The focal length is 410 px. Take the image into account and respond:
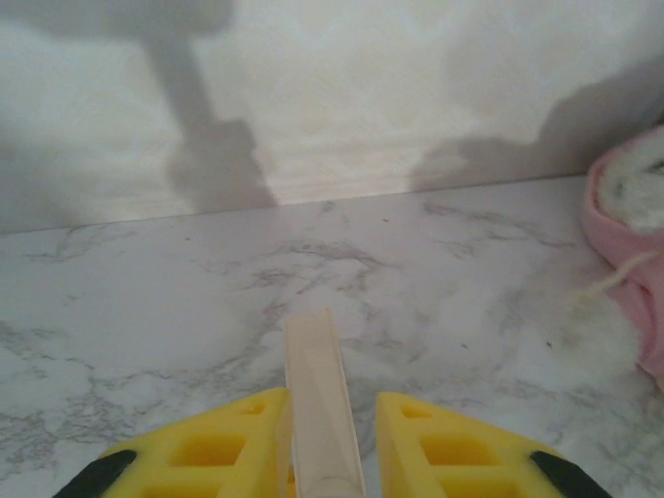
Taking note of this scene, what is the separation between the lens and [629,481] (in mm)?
236

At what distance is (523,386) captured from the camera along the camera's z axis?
264 mm

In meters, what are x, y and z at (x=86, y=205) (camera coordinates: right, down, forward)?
(-0.181, -0.034, 0.299)

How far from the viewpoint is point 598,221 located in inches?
11.76

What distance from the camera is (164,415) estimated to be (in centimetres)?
24.2

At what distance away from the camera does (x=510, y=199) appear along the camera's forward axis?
0.357m

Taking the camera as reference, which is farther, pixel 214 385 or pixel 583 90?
pixel 583 90

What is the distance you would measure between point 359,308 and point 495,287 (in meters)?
0.105

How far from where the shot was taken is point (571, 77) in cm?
28.1

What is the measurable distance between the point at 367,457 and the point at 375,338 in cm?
7.3

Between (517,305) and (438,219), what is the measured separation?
9.1 cm

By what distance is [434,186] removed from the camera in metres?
0.355

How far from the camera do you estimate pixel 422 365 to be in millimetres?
268

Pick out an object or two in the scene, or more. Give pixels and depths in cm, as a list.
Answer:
- brush (322, 416): 9.6 cm

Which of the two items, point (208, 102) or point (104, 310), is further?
point (104, 310)

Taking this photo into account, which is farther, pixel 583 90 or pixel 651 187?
pixel 583 90

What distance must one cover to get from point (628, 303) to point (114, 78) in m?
0.337

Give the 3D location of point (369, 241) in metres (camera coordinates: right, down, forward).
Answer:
(0.030, -0.009, 0.323)
